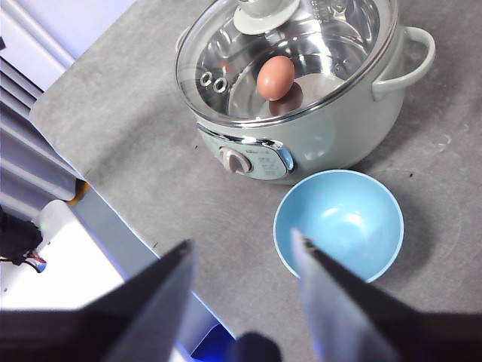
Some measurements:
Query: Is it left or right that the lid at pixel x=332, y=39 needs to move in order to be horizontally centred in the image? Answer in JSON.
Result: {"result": "left"}
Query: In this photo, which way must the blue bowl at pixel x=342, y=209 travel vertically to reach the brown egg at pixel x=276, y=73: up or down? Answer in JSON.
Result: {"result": "up"}
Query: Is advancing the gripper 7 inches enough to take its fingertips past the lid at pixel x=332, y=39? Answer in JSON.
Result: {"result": false}
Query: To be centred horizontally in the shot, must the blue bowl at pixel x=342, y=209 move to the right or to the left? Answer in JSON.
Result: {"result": "left"}
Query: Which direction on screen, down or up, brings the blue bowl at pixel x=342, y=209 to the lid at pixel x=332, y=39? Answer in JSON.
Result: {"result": "up"}
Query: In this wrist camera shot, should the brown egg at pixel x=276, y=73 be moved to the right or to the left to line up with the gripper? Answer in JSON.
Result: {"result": "left"}
